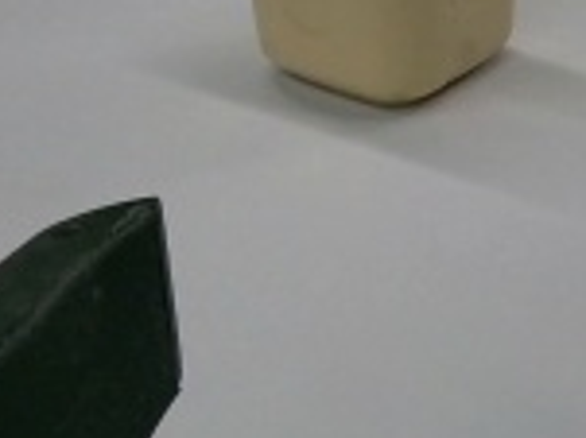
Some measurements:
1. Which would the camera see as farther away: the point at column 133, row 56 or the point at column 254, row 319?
The point at column 133, row 56
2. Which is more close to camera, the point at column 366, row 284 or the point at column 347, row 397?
The point at column 347, row 397
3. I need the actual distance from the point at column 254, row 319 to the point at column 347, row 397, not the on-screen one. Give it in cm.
3.8 centimeters
